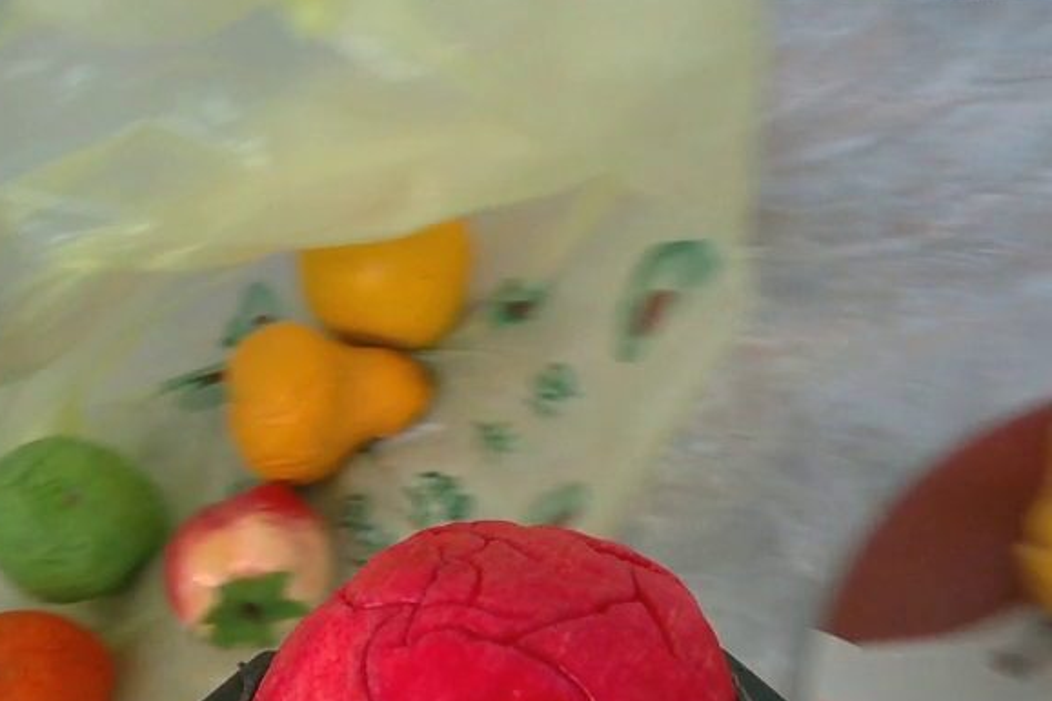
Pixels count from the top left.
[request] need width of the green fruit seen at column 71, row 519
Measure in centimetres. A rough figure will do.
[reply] 7 centimetres.
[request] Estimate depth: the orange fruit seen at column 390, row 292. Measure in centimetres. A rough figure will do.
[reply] 29 centimetres.
